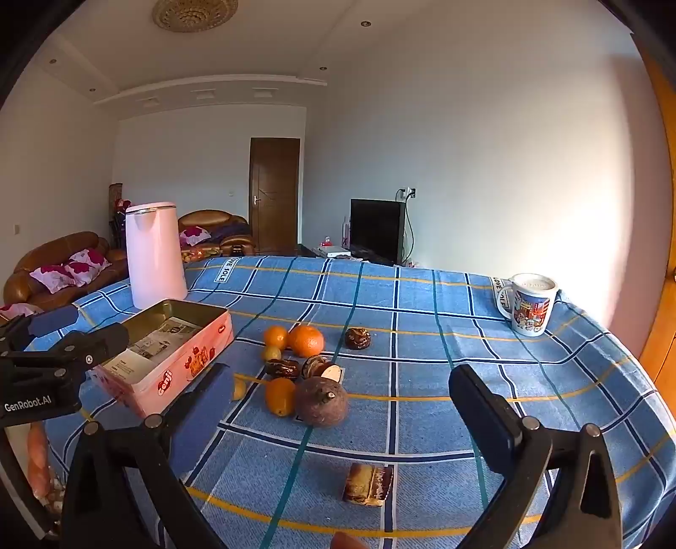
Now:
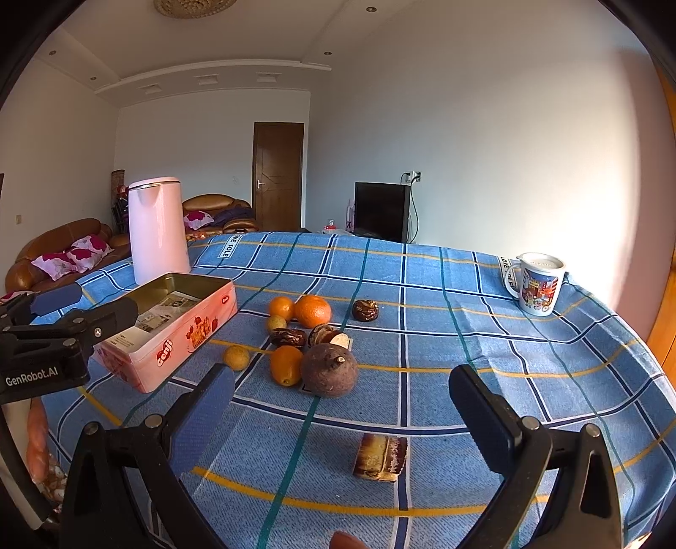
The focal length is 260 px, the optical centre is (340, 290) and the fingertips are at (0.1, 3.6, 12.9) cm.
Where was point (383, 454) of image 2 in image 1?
[369, 483]
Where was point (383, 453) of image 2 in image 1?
[369, 482]
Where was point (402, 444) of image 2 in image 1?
[387, 473]
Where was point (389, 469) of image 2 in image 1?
[375, 496]
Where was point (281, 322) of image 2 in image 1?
[275, 352]
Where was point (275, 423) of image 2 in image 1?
[271, 451]
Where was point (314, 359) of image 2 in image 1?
[306, 393]
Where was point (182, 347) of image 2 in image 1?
[181, 376]
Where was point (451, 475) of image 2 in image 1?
[435, 499]
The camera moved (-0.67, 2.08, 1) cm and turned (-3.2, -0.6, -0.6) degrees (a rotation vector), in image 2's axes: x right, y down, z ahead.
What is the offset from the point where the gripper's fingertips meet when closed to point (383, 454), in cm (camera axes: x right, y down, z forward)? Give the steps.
Match in image 1: (369, 483)
Lens distortion: large, but it mostly cancels out here
Corrected for the turn = (369, 483) rotated by (3.2, 0.6, 0.6) degrees = (369, 462)
Disparity in x = 369 - 383 = -14 px
Pixels from centre = 369 - 340 = 29 px
Depth = (focal length * move right - pixels from centre * move ahead) / disparity = (260 * (-0.67) - 29 * 1) / (-14) = (-174.2 - 29) / (-14) = -203.2 / (-14) = 14.5 cm
Right of the camera: about 2.8 cm
Down from the camera: about 10.8 cm
From the fingertips = (right, down, depth) - fingertips = (2.8, 10.8, 14.5) - (0.1, 3.6, 12.9) = (2.7, 7.2, 1.6) cm
Between the fingers? no
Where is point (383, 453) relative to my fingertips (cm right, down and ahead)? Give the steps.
Match in image 1: (369, 482)
Lens distortion: large, but it mostly cancels out here
Corrected for the turn = (369, 482) rotated by (3.2, 0.6, 0.6) degrees = (369, 461)
Disparity in x = 369 - 383 = -14 px
Pixels from centre = 369 - 340 = 29 px
Depth = (focal length * move right - pixels from centre * move ahead) / disparity = (260 * (-0.67) - 29 * 1) / (-14) = (-174.2 - 29) / (-14) = -203.2 / (-14) = 14.5 cm
Right of the camera: about 2.8 cm
Down from the camera: about 10.7 cm
From the fingertips = (right, down, depth) - fingertips = (2.8, 10.7, 14.5) - (0.1, 3.6, 12.9) = (2.7, 7.1, 1.6) cm
Between the fingers? no
